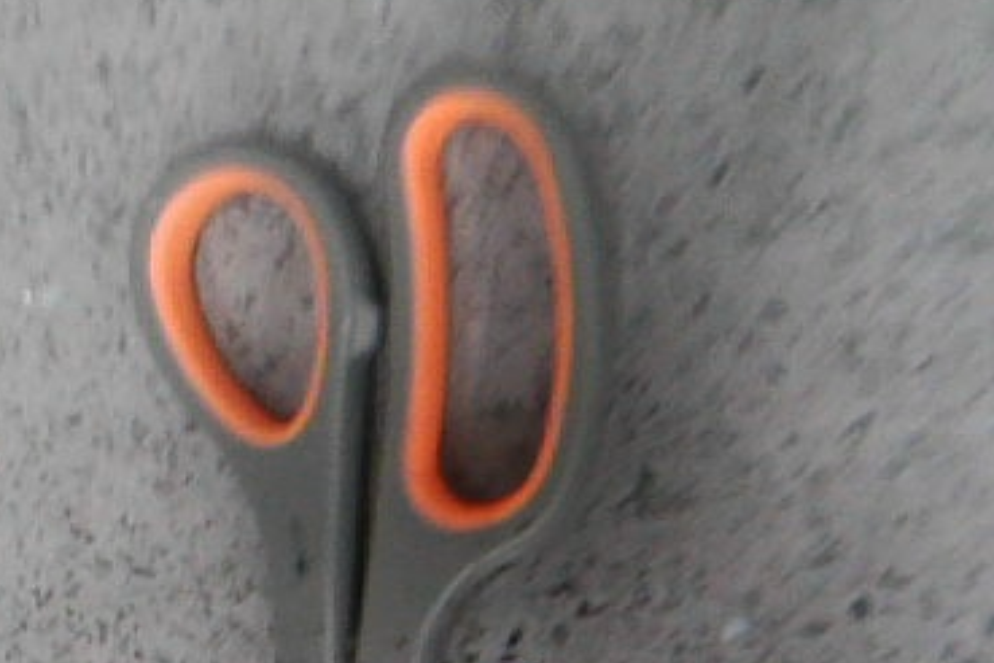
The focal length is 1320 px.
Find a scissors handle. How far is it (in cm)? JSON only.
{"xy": [440, 537], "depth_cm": 20.0}
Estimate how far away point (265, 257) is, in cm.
21.8
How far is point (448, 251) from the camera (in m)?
0.21
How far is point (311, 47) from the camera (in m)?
0.21
